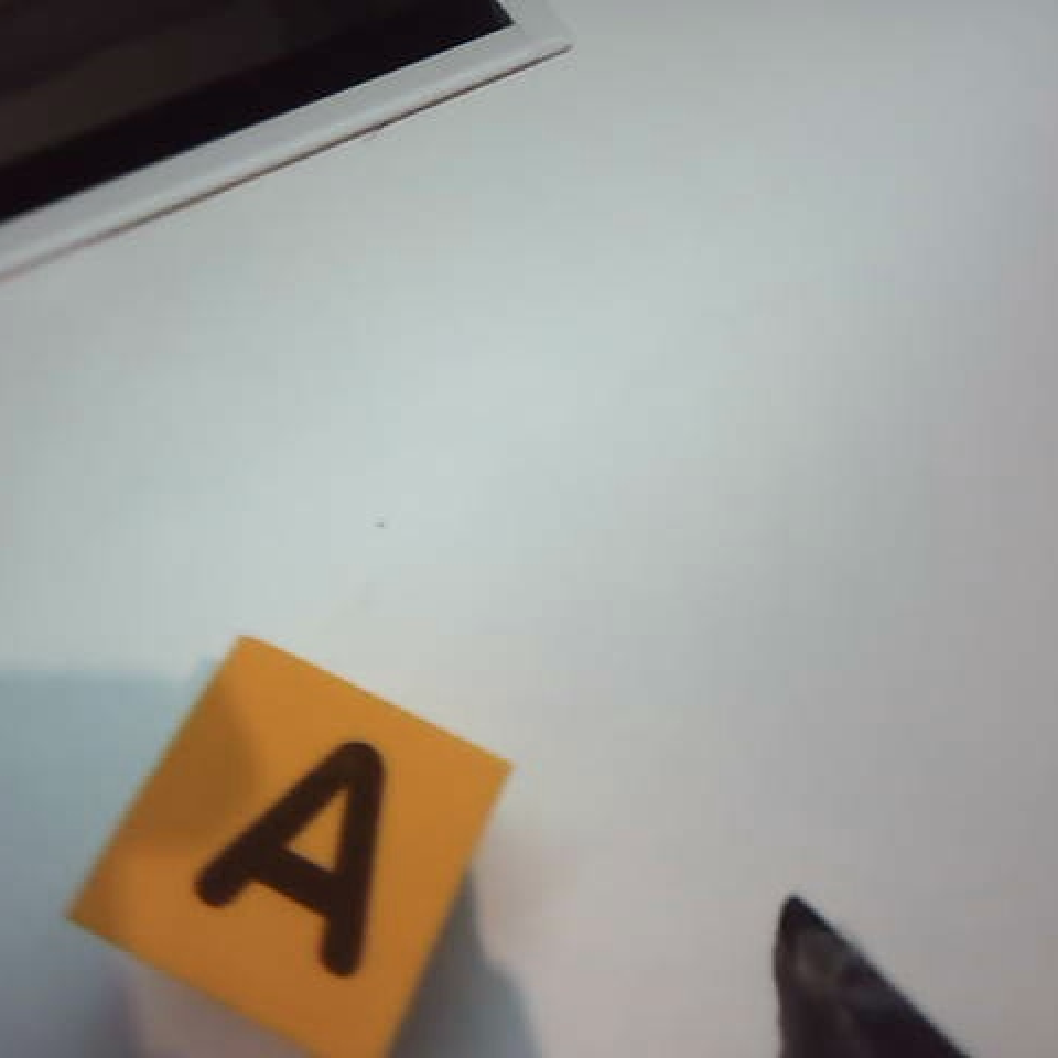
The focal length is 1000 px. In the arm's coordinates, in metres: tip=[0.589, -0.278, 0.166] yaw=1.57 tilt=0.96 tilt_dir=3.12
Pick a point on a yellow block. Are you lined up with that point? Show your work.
Yellow block: pixel (287, 754)
Going straight down, the gripper lands at: (377, 962)
Offset right in the image ~ -0.015 m
Offset up in the image ~ 0.028 m
Image right, in the arm's axes = (cos(yaw), sin(yaw)) = (cos(1.57), sin(1.57)) = (0.001, 1.000)
Image up, in the arm's axes = (-sin(yaw), cos(yaw)) = (-1.000, 0.001)
Move = offset right * image right + offset up * image up = -0.015 * (0.001, 1.000) + 0.028 * (-1.000, 0.001) = (-0.028, -0.015) m
Goal = tip + move = (0.589, -0.278) + (-0.028, -0.015) = (0.561, -0.293) m
Distance to move = sqrt((-0.028)**2 + (-0.015)**2) = 0.032 m
Lined up (within 0.02 m)? 0.032 >= 0.02, so no
